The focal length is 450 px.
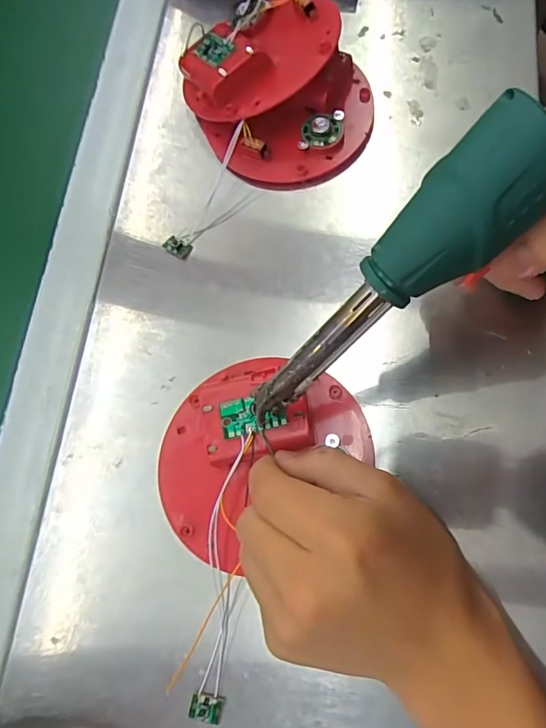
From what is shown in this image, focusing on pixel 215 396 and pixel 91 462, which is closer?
pixel 215 396

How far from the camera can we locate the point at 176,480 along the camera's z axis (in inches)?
10.97

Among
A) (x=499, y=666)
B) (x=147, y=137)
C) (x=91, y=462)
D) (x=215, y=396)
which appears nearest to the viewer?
(x=499, y=666)

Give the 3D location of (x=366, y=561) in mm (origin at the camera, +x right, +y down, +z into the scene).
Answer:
(37, 75, 165)

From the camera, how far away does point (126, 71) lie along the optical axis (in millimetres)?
404

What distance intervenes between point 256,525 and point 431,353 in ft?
0.589

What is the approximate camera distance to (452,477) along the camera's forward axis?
51.9 cm

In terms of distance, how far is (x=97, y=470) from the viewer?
0.980ft

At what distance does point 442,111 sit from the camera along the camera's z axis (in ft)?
1.041

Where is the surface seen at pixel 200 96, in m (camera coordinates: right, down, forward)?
(-0.043, -0.183, 0.335)

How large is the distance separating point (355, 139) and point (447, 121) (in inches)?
2.73

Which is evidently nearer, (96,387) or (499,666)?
(499,666)

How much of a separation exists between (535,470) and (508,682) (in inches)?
15.18

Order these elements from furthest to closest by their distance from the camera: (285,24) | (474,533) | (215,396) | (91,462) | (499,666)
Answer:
(474,533) > (285,24) > (91,462) > (215,396) > (499,666)

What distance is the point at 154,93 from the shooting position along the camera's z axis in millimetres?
380

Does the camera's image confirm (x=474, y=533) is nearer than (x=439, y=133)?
No

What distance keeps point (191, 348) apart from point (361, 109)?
0.212 metres

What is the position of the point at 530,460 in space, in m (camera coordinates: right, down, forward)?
(0.317, 0.118, 0.493)

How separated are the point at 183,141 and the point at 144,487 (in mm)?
248

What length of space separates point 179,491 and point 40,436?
10.0 cm

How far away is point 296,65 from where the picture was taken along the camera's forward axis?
1.018 ft

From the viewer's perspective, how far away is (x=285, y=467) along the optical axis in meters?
0.231

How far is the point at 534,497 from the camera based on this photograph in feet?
1.551
